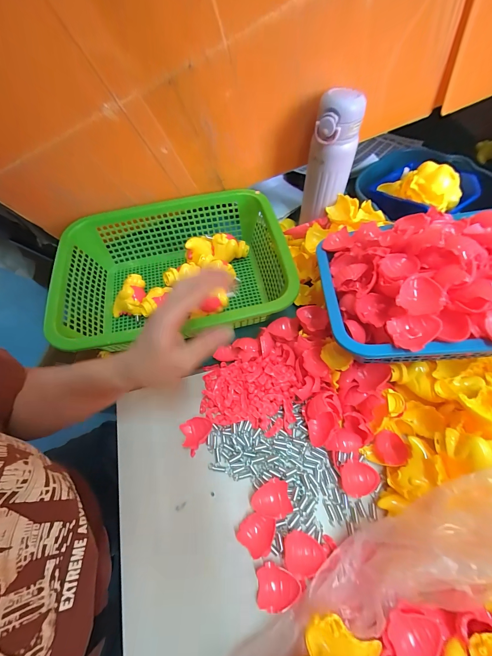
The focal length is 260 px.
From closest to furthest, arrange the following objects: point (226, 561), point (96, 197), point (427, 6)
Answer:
point (226, 561) → point (427, 6) → point (96, 197)

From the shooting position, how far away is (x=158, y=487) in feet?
1.066

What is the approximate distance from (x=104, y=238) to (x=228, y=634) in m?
0.581

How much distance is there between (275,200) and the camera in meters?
0.591

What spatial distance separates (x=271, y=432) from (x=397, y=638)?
208mm

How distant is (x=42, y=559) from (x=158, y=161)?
0.507m

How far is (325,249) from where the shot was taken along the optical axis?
0.382m

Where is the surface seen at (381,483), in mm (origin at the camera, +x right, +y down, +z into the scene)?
(165, 190, 307)

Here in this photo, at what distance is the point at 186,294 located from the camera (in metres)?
0.249

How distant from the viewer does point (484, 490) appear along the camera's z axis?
0.712 feet

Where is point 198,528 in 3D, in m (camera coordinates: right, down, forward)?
(-0.056, 0.240, 0.297)

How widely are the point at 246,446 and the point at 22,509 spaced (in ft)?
0.744

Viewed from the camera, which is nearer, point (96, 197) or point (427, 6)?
point (427, 6)

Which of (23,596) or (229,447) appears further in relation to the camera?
(229,447)

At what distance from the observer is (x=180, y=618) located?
0.875 ft

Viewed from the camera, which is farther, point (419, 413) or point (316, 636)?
point (419, 413)

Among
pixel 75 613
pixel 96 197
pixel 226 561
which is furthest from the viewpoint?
pixel 96 197

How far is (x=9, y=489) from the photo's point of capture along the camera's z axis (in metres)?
0.211

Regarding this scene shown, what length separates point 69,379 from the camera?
0.280 meters

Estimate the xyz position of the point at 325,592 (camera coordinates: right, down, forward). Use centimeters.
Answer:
(7.9, 26.3, 24.3)

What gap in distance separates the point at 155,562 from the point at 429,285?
0.426 metres

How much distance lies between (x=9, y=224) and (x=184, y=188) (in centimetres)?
69.2

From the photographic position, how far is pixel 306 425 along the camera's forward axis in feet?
1.126
